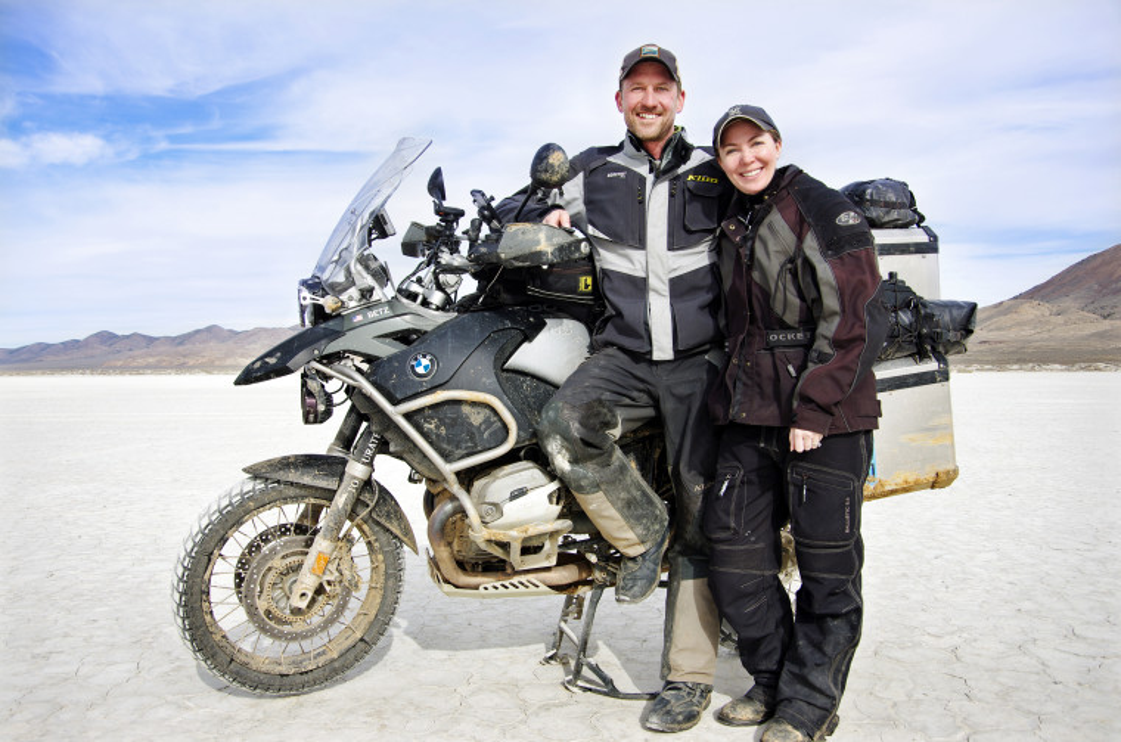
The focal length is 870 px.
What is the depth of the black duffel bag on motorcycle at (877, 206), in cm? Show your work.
Opposite edges: (840, 189), (924, 219)
Physical size: about 35.3 cm
Apparent size = sqrt((924 - 840)^2 + (219 - 189)^2) = 89 px
Depth = focal length * physical size / apparent size = 870 * 35.3 / 89 = 345.1 cm
